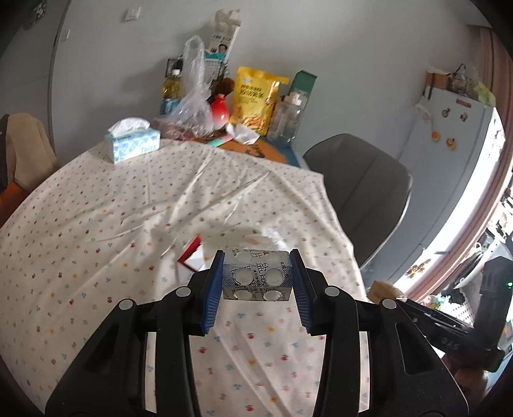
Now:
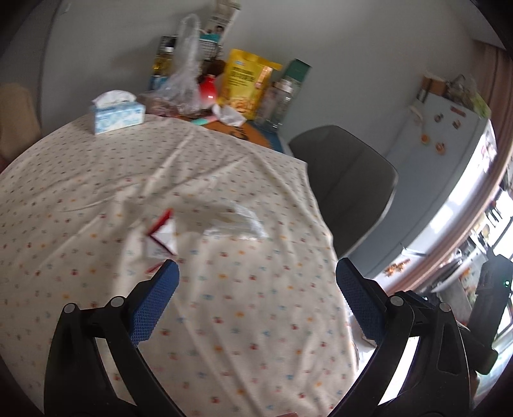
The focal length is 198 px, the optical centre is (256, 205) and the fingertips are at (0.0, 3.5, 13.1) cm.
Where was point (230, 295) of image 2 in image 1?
[261, 312]
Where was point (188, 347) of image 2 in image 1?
[224, 362]
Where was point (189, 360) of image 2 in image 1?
[225, 374]
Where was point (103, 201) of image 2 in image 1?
[131, 230]
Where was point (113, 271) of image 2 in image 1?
[148, 297]
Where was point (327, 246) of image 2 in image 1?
[349, 257]
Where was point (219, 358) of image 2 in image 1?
[252, 370]
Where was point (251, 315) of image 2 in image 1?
[281, 329]
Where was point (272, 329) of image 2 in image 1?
[301, 340]
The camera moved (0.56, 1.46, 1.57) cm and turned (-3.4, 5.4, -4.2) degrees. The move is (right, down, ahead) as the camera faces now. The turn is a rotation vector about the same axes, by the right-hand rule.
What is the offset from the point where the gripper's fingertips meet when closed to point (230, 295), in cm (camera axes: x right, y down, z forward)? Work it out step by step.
Match in image 1: (261, 312)
Lens distortion: too large to triangulate
Estimated depth ~ 20.2 cm
Right of the camera ~ -2.9 cm
Down from the camera ~ 10.0 cm
Offset = (right, down, depth) - fingertips = (-2.9, 10.0, 20.2) - (0.0, 3.5, 13.1) = (-2.9, 6.5, 7.1) cm
If I closed now, would that point be between the fingertips? no
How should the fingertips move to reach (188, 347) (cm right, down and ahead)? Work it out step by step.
Match in image 1: (224, 362)
Lens distortion: too large to triangulate
Estimated depth ~ 14.0 cm
Right of the camera ~ -6.3 cm
Down from the camera ~ 13.2 cm
Offset = (right, down, depth) - fingertips = (-6.3, 13.2, 14.0) - (0.0, 3.5, 13.1) = (-6.3, 9.7, 0.9) cm
If I closed now, would that point be between the fingertips? no
